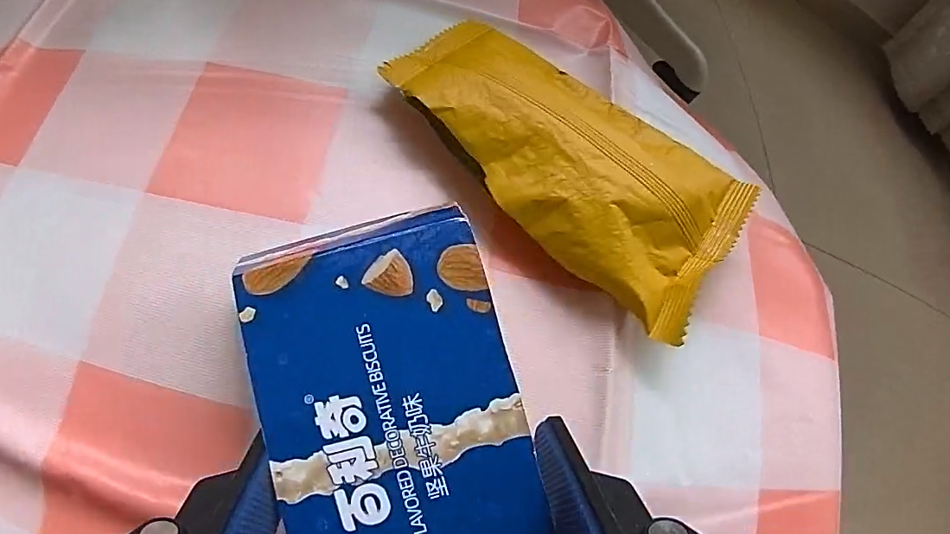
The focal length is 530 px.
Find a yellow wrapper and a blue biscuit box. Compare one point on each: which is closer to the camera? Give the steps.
Yellow wrapper: at (629, 209), depth ≈ 15.1 cm
Blue biscuit box: at (384, 384), depth ≈ 10.7 cm
Depths: 10.7 < 15.1
Closer to the camera: blue biscuit box
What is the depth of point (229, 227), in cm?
15.2
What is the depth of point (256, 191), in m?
0.16
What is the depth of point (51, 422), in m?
0.12
